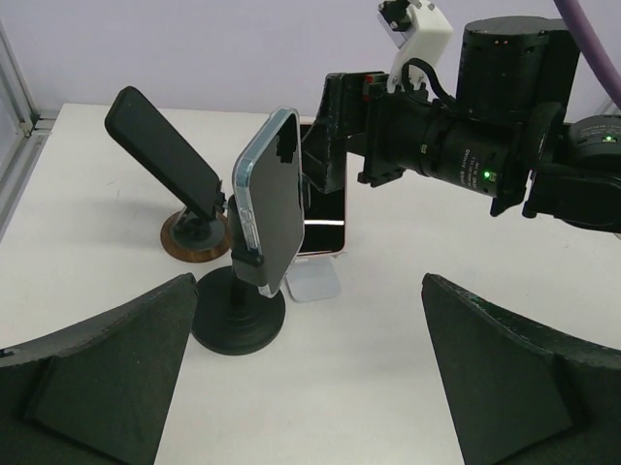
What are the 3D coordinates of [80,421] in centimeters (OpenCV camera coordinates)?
(-4.7, 3.7, 7.6)

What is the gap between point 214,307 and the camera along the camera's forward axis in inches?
16.60

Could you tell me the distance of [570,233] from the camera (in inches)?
25.59

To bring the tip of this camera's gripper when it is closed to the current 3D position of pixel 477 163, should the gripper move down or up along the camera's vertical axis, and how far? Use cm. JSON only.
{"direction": "up", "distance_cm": 7.2}

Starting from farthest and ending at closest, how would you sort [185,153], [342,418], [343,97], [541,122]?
[185,153], [342,418], [343,97], [541,122]

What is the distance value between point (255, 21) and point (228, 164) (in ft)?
0.772

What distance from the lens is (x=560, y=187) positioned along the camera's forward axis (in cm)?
24.5

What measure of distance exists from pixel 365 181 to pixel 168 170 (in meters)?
0.200

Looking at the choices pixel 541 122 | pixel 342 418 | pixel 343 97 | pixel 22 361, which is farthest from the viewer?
pixel 342 418

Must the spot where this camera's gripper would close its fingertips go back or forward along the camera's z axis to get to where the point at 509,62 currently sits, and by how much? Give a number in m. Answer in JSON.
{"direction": "forward", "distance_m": 0.082}

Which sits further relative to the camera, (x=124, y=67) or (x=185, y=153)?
(x=124, y=67)

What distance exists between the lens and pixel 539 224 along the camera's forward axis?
0.652 m

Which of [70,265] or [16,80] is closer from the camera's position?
[70,265]

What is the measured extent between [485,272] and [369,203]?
0.201 m

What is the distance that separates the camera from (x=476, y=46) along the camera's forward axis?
0.237 metres

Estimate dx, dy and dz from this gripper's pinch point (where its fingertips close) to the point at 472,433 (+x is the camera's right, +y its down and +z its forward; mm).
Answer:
(45, 36, -46)

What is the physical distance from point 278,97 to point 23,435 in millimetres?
720

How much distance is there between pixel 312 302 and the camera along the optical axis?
46.8 cm

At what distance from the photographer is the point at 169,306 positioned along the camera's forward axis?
12.1 centimetres

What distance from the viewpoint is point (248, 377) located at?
394 mm

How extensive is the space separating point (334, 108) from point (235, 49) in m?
0.425

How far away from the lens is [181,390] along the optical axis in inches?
14.73

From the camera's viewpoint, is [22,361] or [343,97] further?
[343,97]

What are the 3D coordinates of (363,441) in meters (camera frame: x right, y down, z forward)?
(0.050, 0.199, 0.371)

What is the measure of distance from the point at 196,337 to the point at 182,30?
487mm

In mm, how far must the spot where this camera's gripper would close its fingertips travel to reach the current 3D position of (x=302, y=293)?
325

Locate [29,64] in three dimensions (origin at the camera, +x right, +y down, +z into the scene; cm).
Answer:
(-45.1, -27.8, 60.0)
